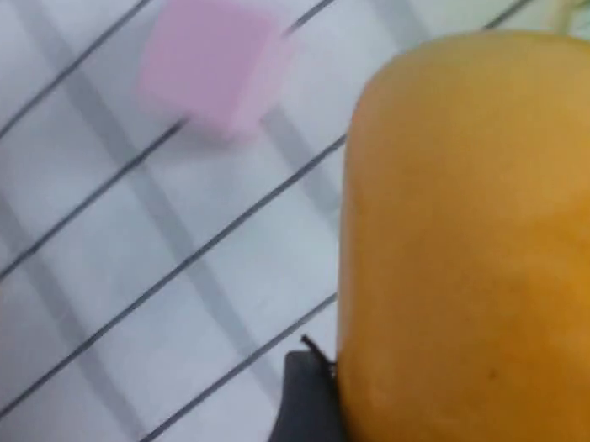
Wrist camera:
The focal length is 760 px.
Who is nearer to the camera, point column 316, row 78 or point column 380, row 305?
point column 380, row 305
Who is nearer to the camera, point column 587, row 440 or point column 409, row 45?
point column 587, row 440
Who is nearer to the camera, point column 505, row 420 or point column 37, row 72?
point column 505, row 420
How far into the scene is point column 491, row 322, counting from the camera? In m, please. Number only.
0.082
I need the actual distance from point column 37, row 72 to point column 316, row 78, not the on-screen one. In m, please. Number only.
0.103
